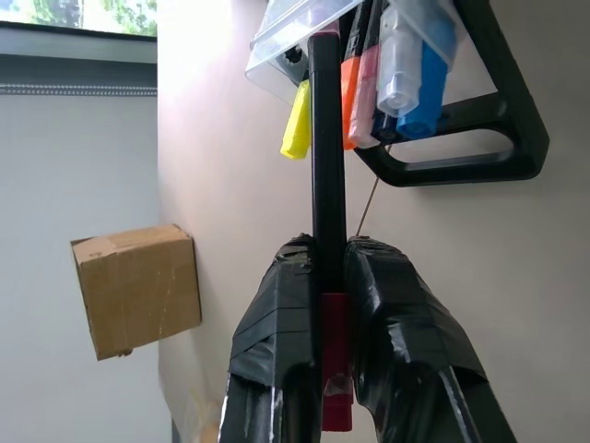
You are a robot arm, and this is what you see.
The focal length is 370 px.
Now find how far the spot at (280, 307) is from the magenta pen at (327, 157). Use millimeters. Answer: 46 millimeters
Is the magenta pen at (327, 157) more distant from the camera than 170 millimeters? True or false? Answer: false
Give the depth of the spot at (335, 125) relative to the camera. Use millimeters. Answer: 98 millimeters
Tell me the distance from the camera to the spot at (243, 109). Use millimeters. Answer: 320 millimeters
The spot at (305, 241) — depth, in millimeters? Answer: 93 millimeters
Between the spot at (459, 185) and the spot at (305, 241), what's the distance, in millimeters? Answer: 110 millimeters
